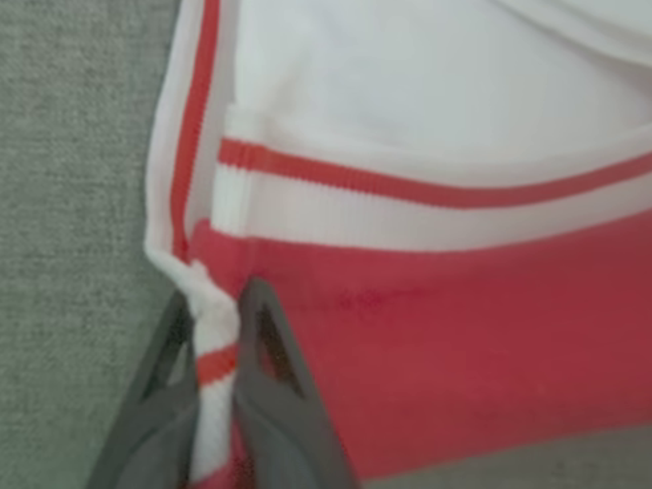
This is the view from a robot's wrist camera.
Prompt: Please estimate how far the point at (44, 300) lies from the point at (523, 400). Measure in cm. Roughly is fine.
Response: 9 cm

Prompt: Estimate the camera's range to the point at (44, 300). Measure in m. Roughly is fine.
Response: 0.10 m

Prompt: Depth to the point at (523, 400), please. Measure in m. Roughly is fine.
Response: 0.12 m

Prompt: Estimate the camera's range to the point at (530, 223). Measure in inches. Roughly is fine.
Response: 5 in

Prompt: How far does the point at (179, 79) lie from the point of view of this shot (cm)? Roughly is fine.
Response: 11 cm

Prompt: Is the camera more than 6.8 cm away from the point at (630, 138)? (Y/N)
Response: Y

